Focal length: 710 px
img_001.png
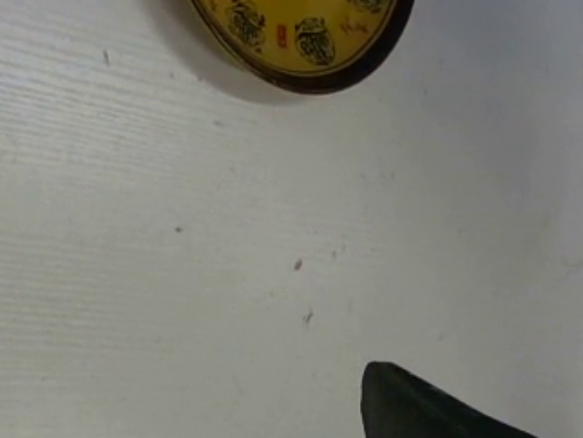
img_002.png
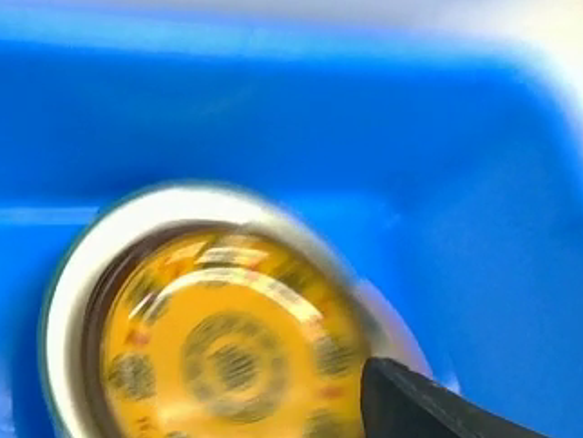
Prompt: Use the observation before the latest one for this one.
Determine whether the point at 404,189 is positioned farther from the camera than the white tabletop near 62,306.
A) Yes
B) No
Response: A) Yes

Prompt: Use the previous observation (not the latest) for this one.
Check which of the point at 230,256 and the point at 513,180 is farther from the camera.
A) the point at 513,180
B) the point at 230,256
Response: A) the point at 513,180

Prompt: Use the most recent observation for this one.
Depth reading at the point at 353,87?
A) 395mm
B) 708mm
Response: A) 395mm

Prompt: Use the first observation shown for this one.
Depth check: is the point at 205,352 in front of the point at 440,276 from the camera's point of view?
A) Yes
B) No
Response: A) Yes

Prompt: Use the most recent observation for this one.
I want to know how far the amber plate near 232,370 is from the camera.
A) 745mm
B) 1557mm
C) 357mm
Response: C) 357mm

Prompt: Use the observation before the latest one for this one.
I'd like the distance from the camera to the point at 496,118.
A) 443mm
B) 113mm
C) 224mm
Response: A) 443mm

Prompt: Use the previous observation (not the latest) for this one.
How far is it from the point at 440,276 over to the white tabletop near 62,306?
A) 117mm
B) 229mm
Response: B) 229mm

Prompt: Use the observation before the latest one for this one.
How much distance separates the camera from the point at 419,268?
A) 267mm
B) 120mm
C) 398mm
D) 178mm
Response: C) 398mm

